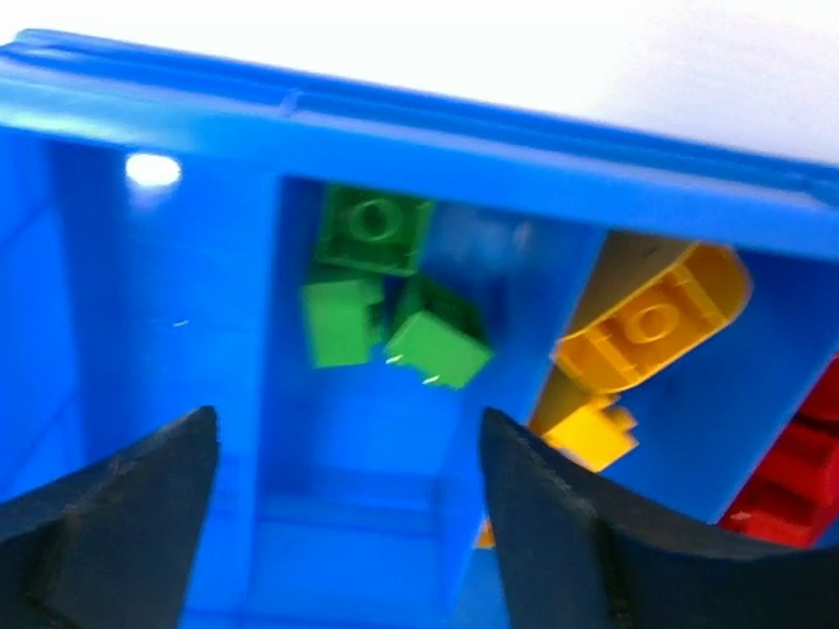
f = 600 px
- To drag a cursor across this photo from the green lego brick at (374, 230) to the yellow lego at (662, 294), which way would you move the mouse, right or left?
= right
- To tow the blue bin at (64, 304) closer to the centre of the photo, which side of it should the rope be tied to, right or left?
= right
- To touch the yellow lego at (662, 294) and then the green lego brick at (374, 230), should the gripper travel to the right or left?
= left
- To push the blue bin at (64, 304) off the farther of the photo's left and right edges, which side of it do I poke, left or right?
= left
